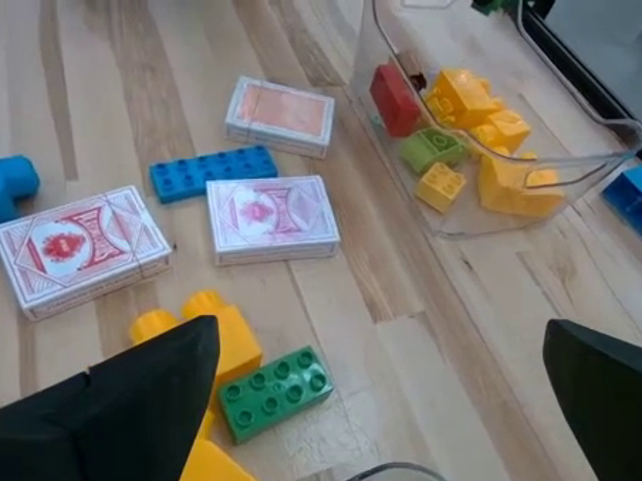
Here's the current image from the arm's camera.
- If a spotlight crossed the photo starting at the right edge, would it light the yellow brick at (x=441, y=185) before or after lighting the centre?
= before
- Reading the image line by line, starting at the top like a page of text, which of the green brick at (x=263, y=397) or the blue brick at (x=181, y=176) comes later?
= the green brick
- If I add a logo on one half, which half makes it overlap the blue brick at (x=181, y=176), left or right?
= left
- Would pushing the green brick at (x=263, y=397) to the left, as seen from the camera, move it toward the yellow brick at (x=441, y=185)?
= no
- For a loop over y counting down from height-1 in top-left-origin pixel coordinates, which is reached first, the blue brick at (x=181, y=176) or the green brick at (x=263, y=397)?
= the green brick
